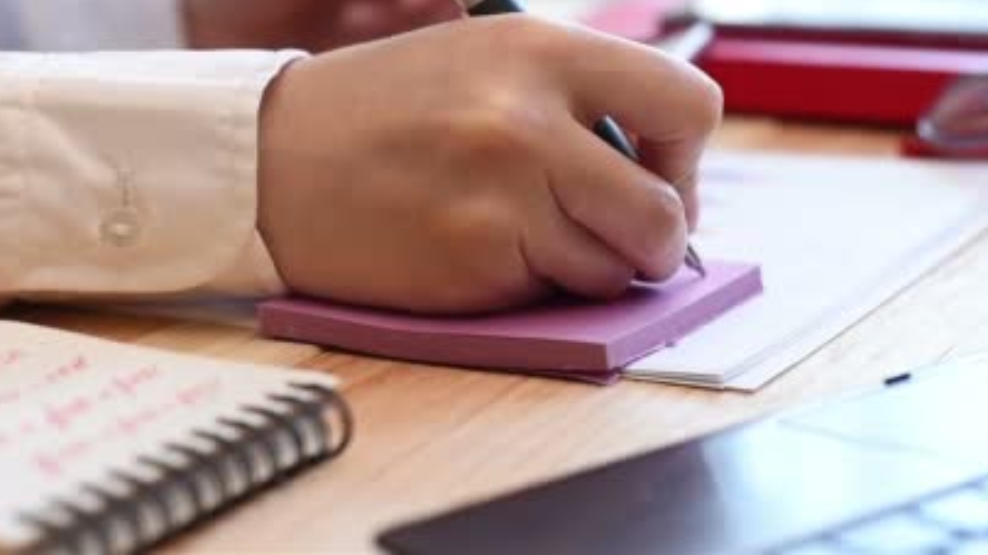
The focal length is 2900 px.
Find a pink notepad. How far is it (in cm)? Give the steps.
Position in the image: (527, 326)
Edges: (267, 336), (761, 287)
Span in the image = √((761 − 267)² + (336 − 287)²) = 496 px
Actual span ≈ 10.3 cm
Distance from the camera = focal length × actual span ÷ span in the image = 2900 × 10.3 ÷ 496 = 60.2 cm
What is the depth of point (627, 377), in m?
0.58
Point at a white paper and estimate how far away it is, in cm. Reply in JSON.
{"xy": [822, 250], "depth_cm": 67.7}
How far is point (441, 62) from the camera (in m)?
0.61
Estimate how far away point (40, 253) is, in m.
0.64
